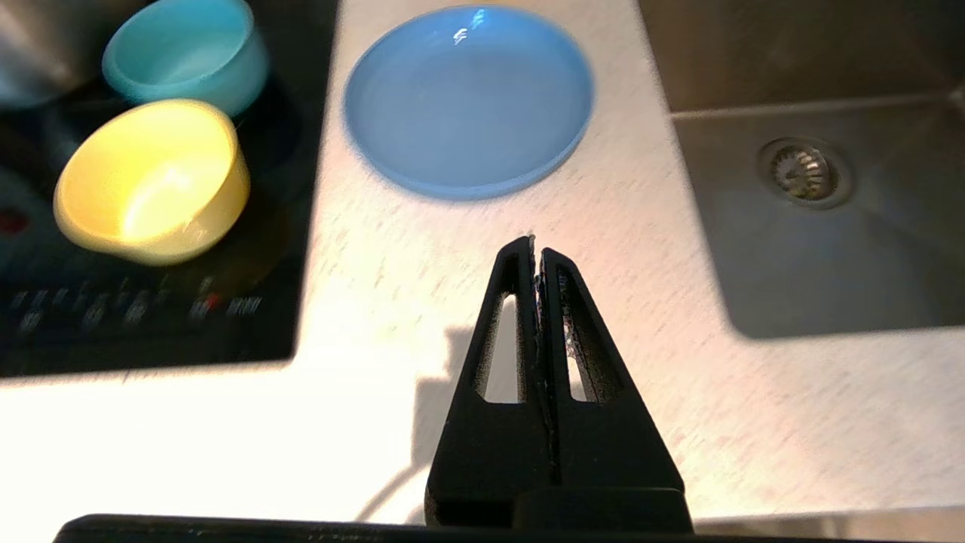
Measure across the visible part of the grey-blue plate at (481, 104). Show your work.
Real size ≈ 20.2 cm
Opposite edges: (344, 104), (592, 104)
Size in the image = 592 - 344 = 248 px
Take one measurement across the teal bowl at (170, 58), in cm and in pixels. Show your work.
Real size ≈ 12.9 cm
Opposite edges: (102, 58), (268, 58)
Size in the image = 268 - 102 = 166 px
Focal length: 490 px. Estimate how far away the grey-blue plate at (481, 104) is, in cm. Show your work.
Depth = focal length · real size / size in the image = 490 · 20.2 / 248 = 39.9 cm
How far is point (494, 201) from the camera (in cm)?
37.5
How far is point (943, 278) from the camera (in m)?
0.558
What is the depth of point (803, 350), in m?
0.313
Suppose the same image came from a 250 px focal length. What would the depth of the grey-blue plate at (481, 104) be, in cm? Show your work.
Depth = focal length · real size / size in the image = 250 · 20.2 / 248 = 20.4 cm
